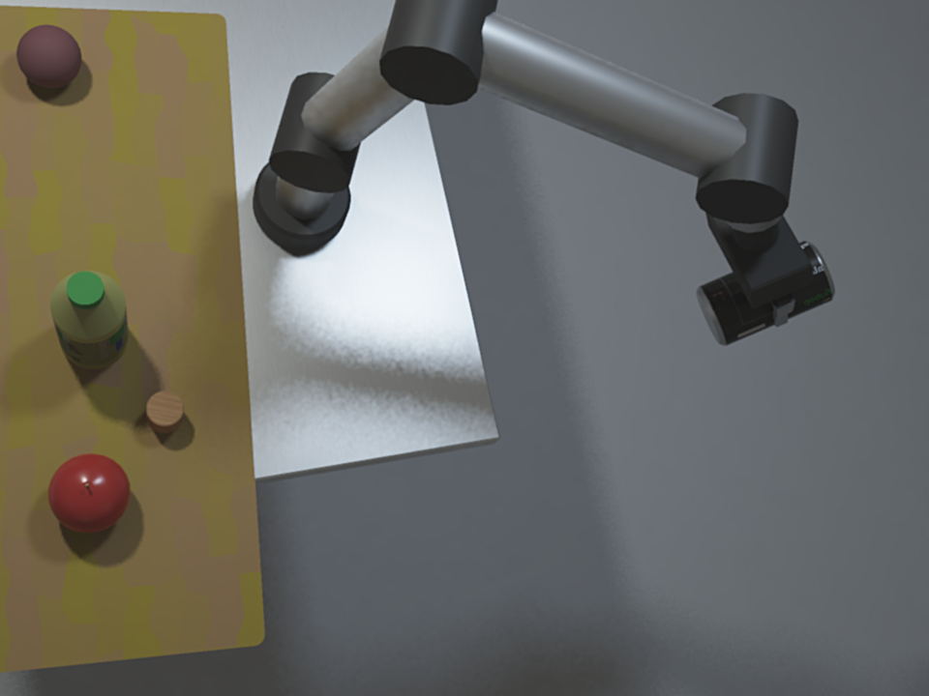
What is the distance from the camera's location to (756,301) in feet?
3.44

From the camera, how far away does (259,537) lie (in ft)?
6.17

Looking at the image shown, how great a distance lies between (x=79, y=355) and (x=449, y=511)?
1.02m

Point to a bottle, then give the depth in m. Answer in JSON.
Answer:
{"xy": [90, 319], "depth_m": 0.981}

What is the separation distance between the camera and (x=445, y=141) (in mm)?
2176

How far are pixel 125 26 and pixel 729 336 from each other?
2.289 ft

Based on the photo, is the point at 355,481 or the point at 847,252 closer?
the point at 355,481

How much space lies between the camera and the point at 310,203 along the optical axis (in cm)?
110.8

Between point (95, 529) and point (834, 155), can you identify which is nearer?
point (95, 529)

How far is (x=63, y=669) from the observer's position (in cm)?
175.3

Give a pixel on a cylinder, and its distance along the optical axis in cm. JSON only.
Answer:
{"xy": [164, 412], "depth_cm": 105.9}

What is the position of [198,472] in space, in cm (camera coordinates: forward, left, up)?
(108.3, 25.1, -11.7)

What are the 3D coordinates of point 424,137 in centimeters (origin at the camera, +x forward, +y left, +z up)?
(124.4, 4.4, 22.8)

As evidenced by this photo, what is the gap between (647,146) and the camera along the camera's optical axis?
0.90 m

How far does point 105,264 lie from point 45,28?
235mm

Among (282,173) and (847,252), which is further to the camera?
(847,252)

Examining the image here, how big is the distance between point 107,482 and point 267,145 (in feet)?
1.30

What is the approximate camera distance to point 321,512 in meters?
1.92

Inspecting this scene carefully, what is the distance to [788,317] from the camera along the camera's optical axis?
1.14 metres
